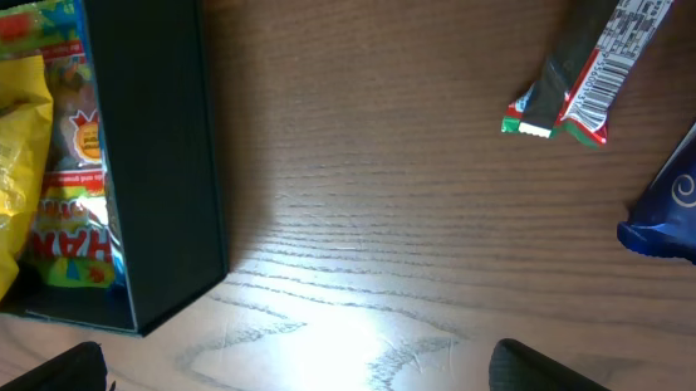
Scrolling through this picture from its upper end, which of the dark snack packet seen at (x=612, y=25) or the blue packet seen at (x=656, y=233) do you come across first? the dark snack packet
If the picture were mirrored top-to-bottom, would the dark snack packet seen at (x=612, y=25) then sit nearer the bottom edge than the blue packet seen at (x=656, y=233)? yes
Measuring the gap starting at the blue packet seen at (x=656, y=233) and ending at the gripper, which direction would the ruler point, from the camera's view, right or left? left
